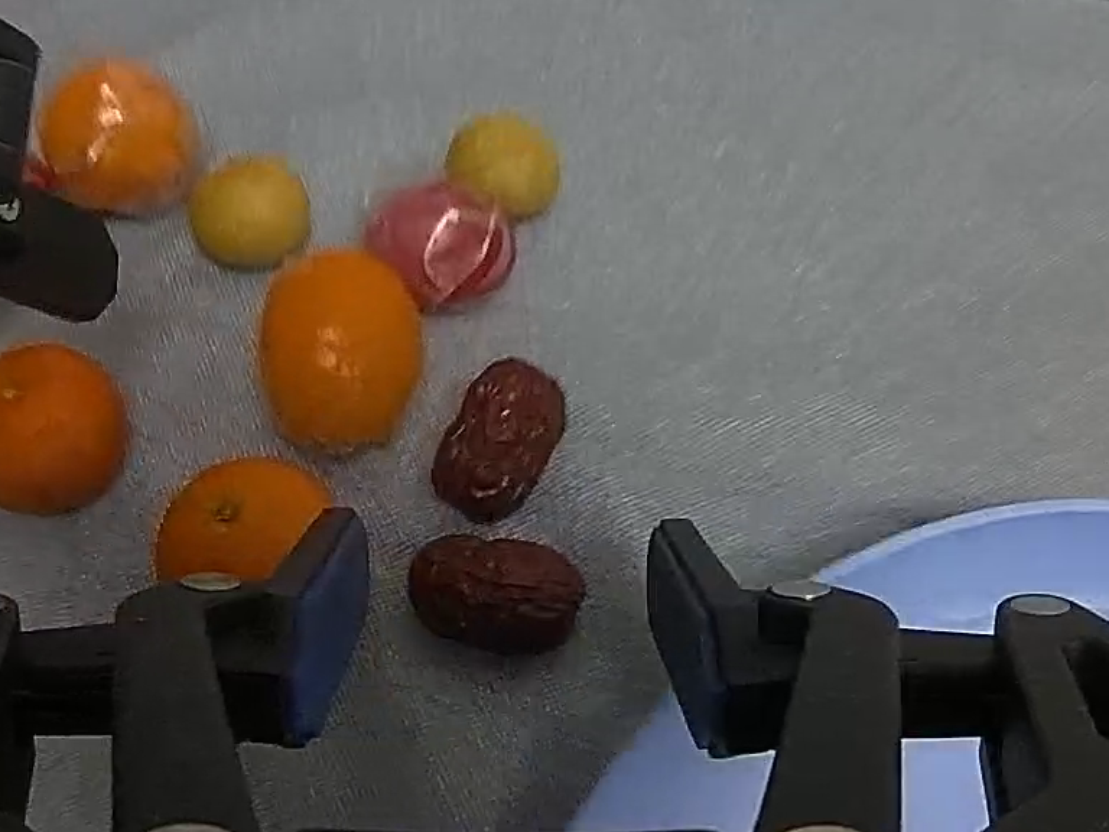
Q1. Moving the grey cloth at <907, 234> horizontally to reach the oval orange fruit at <338, 357>: right or left?
A1. left

Q2. In this wrist-camera shot, is the grey cloth at <907, 234> to the right or the left of the wrinkled red date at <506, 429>?
A2. right

Q3. In the robot's view, is the oval orange fruit at <338, 357> narrower than 6.6cm? Return a boolean.
A3. True

Q4. In the image, should the wrinkled red date move up or down to reach the grey cloth at <907, 234>?
A4. up

Q5. Is a gripper opening of 1cm too small to fit around the wrinkled red date? Return a boolean.
A5. True

